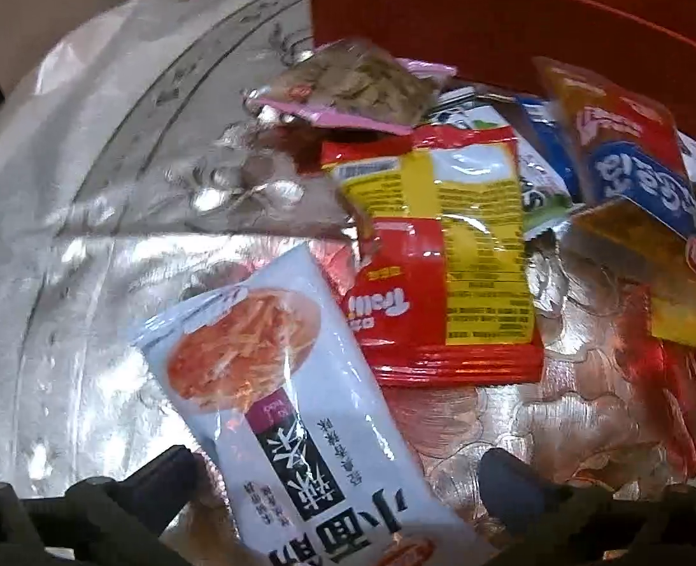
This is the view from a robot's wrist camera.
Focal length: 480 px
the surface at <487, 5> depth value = 8 in
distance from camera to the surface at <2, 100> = 10 in
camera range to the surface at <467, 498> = 6 in
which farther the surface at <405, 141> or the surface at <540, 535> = The surface at <405, 141>
